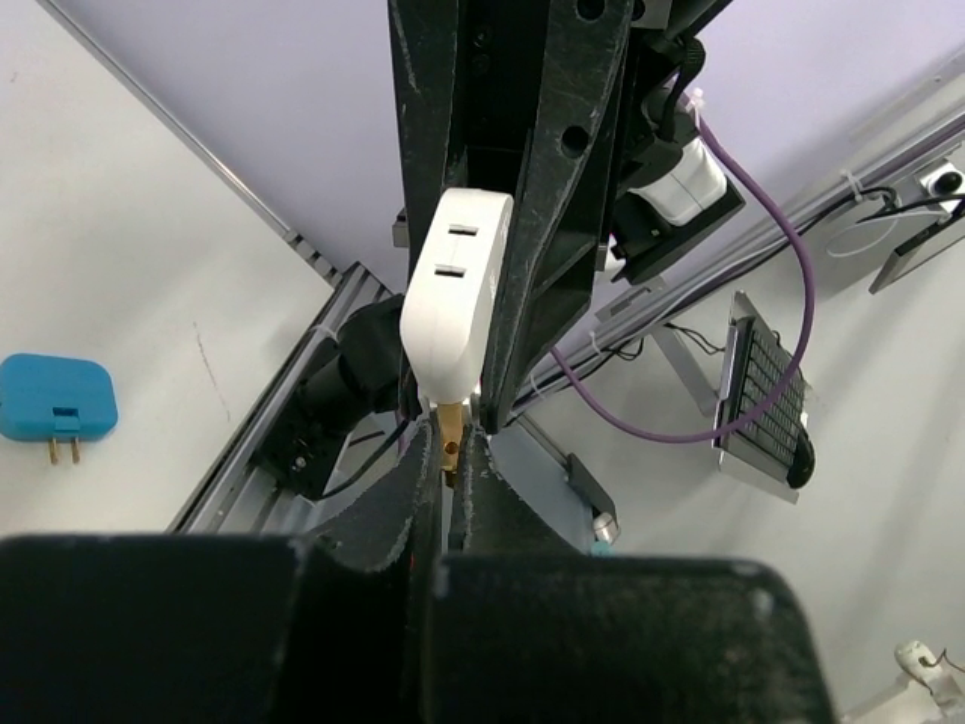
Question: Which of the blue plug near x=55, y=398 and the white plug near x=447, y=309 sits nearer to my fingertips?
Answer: white plug

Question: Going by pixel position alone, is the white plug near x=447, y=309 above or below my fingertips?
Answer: above

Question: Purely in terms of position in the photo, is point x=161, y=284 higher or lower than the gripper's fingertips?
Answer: higher

